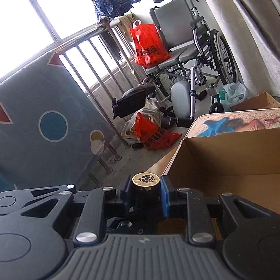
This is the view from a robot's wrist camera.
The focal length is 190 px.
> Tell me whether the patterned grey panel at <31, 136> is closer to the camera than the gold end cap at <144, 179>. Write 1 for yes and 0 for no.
0
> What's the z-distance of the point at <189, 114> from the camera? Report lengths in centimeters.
112.8 centimeters.
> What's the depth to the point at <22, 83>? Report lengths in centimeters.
115.7 centimeters.
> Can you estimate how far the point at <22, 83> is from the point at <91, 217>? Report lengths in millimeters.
1409 millimeters.
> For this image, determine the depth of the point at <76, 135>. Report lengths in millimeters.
1449 millimeters.
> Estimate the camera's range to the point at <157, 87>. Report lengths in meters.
1.650 meters.
